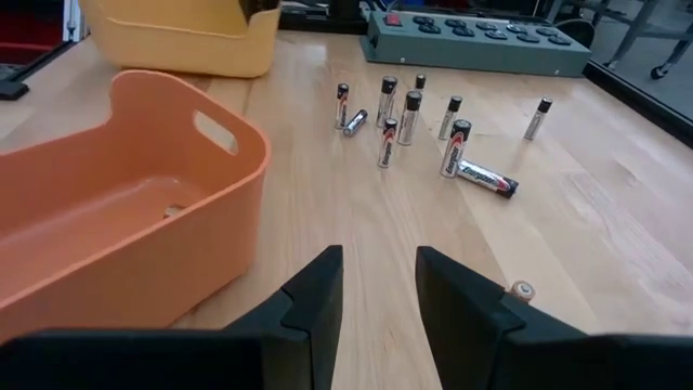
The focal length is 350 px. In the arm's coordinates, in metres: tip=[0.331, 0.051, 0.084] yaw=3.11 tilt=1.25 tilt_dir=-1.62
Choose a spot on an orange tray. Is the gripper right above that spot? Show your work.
Orange tray: at (109, 265)
Where the gripper would land: (362, 388)
Offset right in the image: about -0.092 m
Offset up in the image: about 0.005 m
Image right, in the arm's axes = (cos(yaw), sin(yaw)) = (cos(3.11), sin(3.11)) = (-1.000, 0.032)
Image up, in the arm's axes = (-sin(yaw), cos(yaw)) = (-0.032, -1.000)
Move = offset right * image right + offset up * image up = -0.092 * (-1.000, 0.032) + 0.005 * (-0.032, -1.000) = (0.092, -0.008) m
Target = tip + move = (0.331, 0.051) + (0.092, -0.008) = (0.423, 0.043) m
Length of the move = sqrt(0.092^2 + (-0.008)^2) = 0.092 m
Lined up (within 0.02 m)? 0.092 >= 0.02, so no
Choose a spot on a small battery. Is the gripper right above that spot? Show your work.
Small battery: at (460, 126)
Where the gripper would land: (362, 388)
Offset right in the image: about 0.079 m
Offset up in the image: about 0.177 m
Image right, in the arm's axes = (cos(yaw), sin(yaw)) = (cos(3.11), sin(3.11)) = (-1.000, 0.032)
Image up, in the arm's axes = (-sin(yaw), cos(yaw)) = (-0.032, -1.000)
Move = offset right * image right + offset up * image up = 0.079 * (-1.000, 0.032) + 0.177 * (-0.032, -1.000) = (-0.085, -0.174) m
Target = tip + move = (0.331, 0.051) + (-0.085, -0.174) = (0.246, -0.123) m
Length of the move = sqrt((-0.085)^2 + (-0.174)^2) = 0.194 m
Lined up (within 0.02 m)? 0.194 >= 0.02, so no
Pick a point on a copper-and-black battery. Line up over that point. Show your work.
Copper-and-black battery: at (413, 102)
Where the gripper would land: (362, 388)
Offset right in the image: about 0.048 m
Offset up in the image: about 0.221 m
Image right, in the arm's axes = (cos(yaw), sin(yaw)) = (cos(3.11), sin(3.11)) = (-1.000, 0.032)
Image up, in the arm's axes = (-sin(yaw), cos(yaw)) = (-0.032, -1.000)
Move = offset right * image right + offset up * image up = 0.048 * (-1.000, 0.032) + 0.221 * (-0.032, -1.000) = (-0.055, -0.219) m
Target = tip + move = (0.331, 0.051) + (-0.055, -0.219) = (0.276, -0.168) m
Length of the move = sqrt((-0.055)^2 + (-0.219)^2) = 0.226 m
Already lined up (within 0.02 m)? 0.226 >= 0.02, so no
